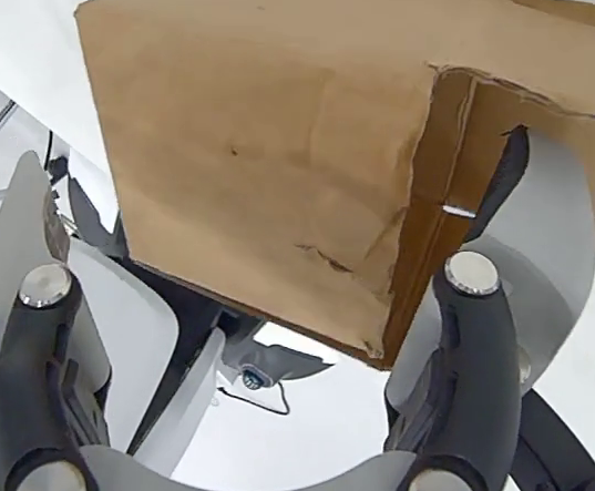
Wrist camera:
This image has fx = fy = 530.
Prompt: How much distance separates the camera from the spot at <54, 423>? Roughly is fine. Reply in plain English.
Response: 70mm from the camera.

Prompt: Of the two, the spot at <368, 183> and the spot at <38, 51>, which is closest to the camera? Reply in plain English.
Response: The spot at <368, 183>, it seems.

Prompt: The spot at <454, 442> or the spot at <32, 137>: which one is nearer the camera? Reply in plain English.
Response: The spot at <454, 442>, it seems.

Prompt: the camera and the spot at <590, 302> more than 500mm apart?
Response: No

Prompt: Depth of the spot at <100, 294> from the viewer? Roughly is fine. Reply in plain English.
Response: Depth: 387mm.

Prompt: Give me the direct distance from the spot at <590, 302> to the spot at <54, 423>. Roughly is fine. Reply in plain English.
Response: About 185mm.

